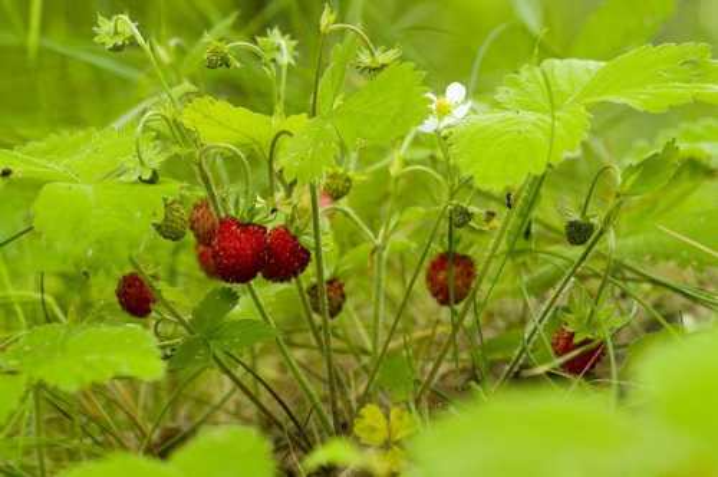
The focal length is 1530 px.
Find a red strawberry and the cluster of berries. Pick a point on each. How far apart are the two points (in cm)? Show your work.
Red strawberry: pixel (239, 250), depth: about 30.9 cm
Cluster of berries: pixel (244, 249), depth: about 30.9 cm
Offset in the image plane: about 0.1 cm
Depth offset = 30.9 - 30.9 = 0.0 cm
Distance = sqrt(offset in the image plane^2 + depth offset^2) = sqrt(0.1^2 + 0.0^2) = 0.1 cm
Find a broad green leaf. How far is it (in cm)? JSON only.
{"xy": [98, 220], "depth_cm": 30.0}
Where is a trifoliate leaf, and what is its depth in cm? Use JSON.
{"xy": [516, 144], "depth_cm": 31.3}
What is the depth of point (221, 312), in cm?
32.5
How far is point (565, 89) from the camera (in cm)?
33.6
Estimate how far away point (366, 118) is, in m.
0.310
